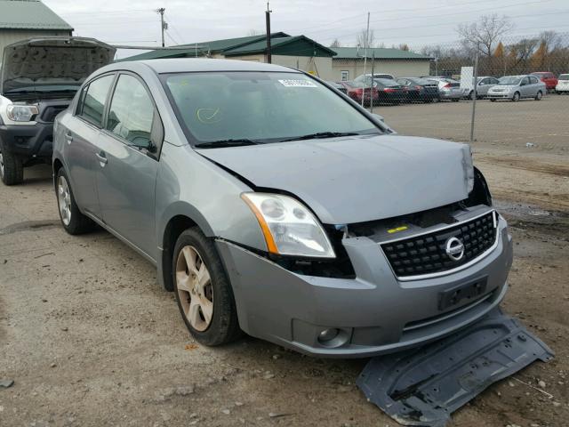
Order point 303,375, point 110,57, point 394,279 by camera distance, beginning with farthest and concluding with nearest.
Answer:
point 110,57 → point 303,375 → point 394,279

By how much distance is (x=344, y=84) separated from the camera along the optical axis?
27.1 metres

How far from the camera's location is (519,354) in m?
2.97

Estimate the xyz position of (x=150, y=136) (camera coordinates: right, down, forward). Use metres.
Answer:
(-0.87, -0.50, 3.55)

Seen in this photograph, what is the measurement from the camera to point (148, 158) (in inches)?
138

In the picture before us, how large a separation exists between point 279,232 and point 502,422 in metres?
1.35

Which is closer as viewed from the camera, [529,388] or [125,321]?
[529,388]

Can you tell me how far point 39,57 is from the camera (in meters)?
8.52

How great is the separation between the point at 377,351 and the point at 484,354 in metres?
0.79

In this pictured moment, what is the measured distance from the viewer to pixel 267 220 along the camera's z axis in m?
2.59

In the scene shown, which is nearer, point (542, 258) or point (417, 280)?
point (417, 280)

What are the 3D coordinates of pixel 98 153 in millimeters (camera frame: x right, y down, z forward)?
(-1450, -467, 4227)

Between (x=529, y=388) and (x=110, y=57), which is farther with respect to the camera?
(x=110, y=57)

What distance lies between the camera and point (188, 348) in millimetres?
3180

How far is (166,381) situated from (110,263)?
205cm

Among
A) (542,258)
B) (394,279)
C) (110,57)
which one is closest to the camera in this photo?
(394,279)

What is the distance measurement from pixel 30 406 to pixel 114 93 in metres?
2.53

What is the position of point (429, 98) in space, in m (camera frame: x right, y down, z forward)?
(8.21, -6.50, 30.67)

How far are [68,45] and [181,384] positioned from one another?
24.0 ft

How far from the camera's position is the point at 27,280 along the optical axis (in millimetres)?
4258

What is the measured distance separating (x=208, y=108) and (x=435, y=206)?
1667 millimetres

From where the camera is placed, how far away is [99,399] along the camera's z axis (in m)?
2.69

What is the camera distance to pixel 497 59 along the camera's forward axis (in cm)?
2400
